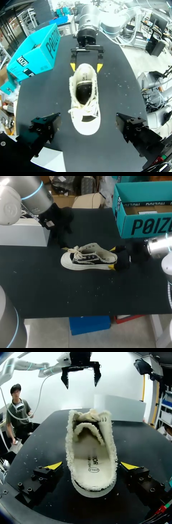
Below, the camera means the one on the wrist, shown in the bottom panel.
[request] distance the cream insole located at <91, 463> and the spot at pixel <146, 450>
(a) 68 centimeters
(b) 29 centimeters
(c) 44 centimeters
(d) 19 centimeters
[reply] (d) 19 centimeters
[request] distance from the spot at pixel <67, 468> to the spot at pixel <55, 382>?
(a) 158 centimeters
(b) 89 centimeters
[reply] (a) 158 centimeters
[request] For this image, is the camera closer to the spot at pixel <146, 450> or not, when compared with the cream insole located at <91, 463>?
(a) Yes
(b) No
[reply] (b) No
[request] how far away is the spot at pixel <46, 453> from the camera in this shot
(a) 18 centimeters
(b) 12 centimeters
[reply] (a) 18 centimeters
